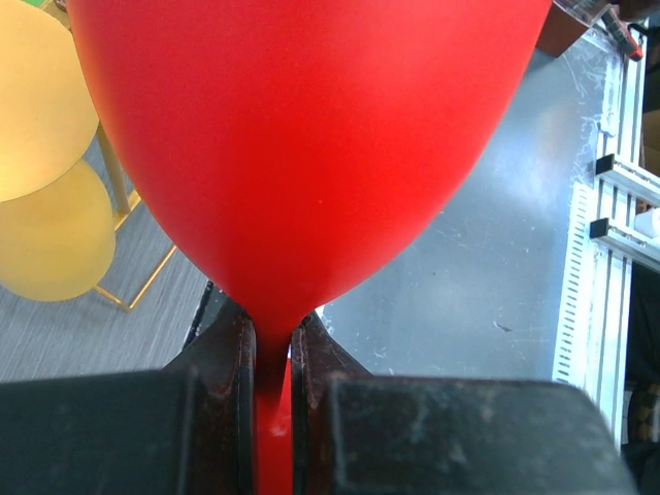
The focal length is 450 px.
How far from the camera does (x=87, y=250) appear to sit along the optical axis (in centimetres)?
22.9

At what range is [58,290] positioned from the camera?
0.795 feet

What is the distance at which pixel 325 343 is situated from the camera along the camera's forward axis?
0.321ft

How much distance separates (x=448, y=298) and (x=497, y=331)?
0.084 m

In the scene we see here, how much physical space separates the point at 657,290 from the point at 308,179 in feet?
3.191

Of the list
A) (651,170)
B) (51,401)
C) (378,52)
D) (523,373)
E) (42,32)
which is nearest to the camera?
(51,401)

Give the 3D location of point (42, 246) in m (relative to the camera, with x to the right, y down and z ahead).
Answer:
(-0.142, 0.000, 0.206)

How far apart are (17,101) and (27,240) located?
92 mm

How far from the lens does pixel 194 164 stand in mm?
59

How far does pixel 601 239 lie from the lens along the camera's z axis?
0.699 metres

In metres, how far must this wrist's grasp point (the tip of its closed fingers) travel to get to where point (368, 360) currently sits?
0.395

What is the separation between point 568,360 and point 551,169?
0.282m

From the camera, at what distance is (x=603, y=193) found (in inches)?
28.97

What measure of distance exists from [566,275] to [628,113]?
349mm

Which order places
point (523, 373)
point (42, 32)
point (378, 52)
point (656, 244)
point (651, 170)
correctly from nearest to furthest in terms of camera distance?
point (378, 52), point (42, 32), point (523, 373), point (656, 244), point (651, 170)

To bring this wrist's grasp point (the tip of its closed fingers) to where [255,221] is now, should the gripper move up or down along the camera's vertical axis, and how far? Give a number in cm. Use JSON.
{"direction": "up", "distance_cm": 2.3}

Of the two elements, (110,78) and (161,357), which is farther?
(161,357)

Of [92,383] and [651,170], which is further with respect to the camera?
[651,170]

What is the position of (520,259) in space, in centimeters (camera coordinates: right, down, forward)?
(26.2, 1.7, 64.5)

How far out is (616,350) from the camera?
678 millimetres

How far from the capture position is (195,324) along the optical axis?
0.458 metres

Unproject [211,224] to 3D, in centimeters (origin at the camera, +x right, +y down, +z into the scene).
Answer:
(-1.8, -0.4, 6.6)

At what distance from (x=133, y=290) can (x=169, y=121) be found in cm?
42.8

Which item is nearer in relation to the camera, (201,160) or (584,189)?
(201,160)

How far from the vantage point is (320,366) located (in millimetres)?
85

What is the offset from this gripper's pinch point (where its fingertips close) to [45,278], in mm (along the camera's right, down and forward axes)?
(-135, -2, 77)

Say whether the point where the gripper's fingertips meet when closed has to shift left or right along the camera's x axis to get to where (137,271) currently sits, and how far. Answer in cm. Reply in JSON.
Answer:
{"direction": "left", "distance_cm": 18.2}
